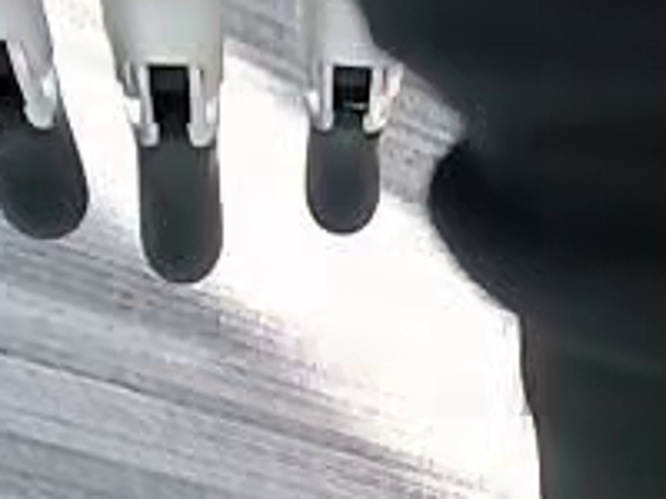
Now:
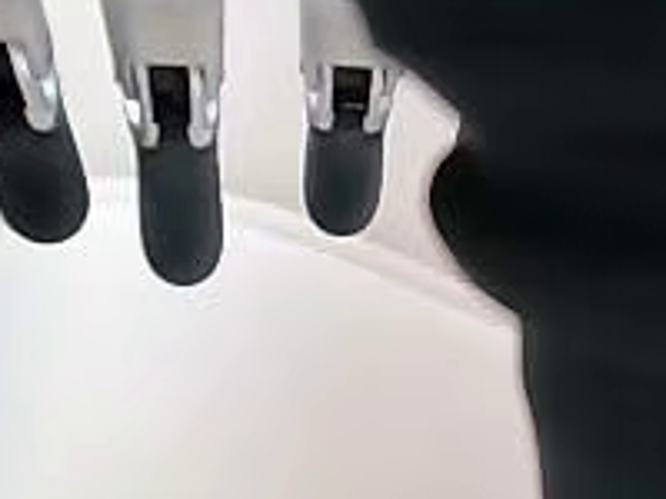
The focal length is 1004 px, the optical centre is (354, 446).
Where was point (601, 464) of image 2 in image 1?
on the gripper
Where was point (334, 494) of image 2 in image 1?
out of view
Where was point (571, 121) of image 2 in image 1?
on the gripper
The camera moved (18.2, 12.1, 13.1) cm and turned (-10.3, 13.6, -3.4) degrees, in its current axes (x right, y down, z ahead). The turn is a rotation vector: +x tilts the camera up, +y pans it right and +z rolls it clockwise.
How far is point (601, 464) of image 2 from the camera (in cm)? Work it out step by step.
In image 1: it moves with the camera, so can't triangulate
Depth by eye ≈ 7.0 cm
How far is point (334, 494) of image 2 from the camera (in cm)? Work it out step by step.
In image 1: out of view, so can't triangulate
Depth by eye ≈ 27.3 cm
